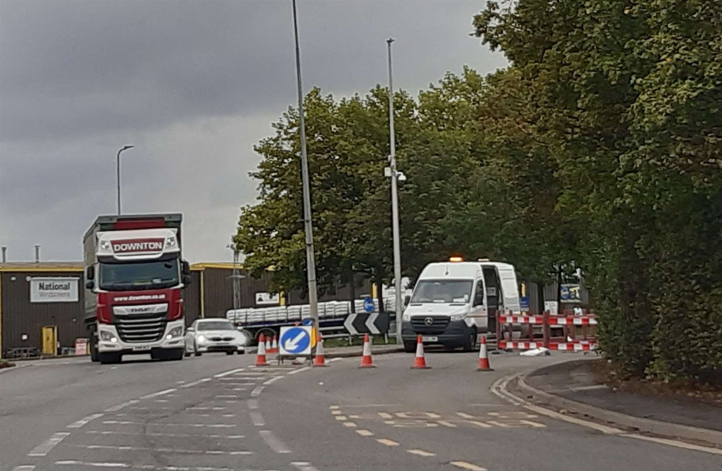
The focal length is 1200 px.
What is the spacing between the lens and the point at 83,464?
1187cm

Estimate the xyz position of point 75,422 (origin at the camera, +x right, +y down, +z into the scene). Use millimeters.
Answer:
(-3857, 2523, 16234)

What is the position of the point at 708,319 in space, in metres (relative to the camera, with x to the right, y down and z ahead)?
(4.97, 1.19, 17.20)

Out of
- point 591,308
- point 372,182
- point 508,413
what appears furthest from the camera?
point 372,182

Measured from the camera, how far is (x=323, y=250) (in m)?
50.4

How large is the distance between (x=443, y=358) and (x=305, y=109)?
74.8ft

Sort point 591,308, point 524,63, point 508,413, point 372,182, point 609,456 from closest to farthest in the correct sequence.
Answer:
point 609,456
point 508,413
point 524,63
point 591,308
point 372,182

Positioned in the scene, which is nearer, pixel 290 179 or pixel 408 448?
pixel 408 448

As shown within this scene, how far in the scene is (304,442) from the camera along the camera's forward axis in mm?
13398

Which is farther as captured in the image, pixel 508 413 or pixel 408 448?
pixel 508 413

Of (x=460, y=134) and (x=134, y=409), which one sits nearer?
(x=134, y=409)

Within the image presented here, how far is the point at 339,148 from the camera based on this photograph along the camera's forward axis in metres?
50.9

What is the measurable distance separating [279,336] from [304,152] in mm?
7542

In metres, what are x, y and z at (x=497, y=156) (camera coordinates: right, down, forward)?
(3.47, -2.02, 30.62)

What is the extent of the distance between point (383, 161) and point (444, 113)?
993 cm

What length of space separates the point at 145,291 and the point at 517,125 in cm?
1142

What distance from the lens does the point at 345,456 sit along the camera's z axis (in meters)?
12.1

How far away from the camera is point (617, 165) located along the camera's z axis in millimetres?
17234

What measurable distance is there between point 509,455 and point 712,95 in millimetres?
5170

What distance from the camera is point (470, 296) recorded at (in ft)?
119

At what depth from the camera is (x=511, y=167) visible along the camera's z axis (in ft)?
89.8

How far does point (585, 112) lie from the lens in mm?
17578

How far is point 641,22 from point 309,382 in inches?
429
